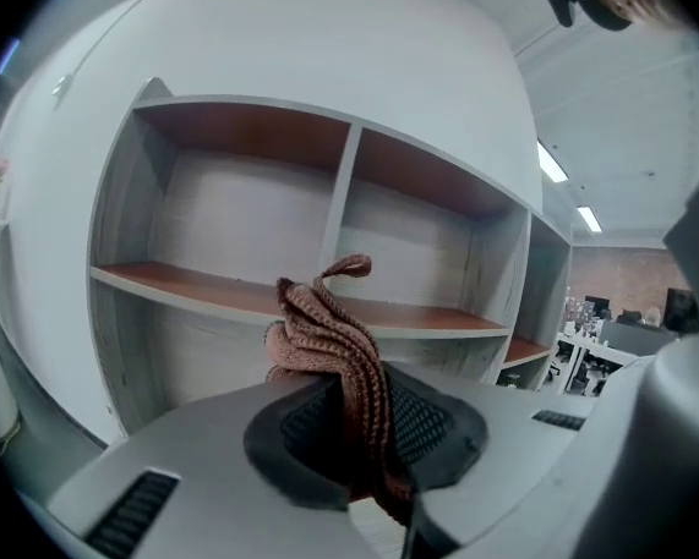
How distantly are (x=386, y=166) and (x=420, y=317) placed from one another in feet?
0.74

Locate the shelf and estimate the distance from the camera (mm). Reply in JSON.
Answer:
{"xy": [340, 190], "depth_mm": 160}

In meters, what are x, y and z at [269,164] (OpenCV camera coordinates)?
(-0.133, -0.185, 0.260)

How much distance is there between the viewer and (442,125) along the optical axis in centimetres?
30.6

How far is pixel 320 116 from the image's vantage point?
0.514 feet

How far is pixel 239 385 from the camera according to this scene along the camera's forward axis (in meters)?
0.29

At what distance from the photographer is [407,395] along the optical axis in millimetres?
77

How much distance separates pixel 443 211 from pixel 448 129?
21.0 centimetres

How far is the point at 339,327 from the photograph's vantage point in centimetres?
9.6

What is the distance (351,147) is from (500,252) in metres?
0.31

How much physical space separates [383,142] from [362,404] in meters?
0.25

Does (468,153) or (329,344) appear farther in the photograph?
(468,153)

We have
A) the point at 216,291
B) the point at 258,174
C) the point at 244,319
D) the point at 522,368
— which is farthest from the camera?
the point at 522,368

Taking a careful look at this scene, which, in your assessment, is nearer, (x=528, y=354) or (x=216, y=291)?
(x=216, y=291)

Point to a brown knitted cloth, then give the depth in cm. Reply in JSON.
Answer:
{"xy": [336, 343], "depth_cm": 9.4}

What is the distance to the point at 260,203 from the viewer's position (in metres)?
0.27

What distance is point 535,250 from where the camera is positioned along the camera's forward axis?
0.37 m

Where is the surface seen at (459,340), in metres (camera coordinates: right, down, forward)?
(0.228, 0.131, 0.340)

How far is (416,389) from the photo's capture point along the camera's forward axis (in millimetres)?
73
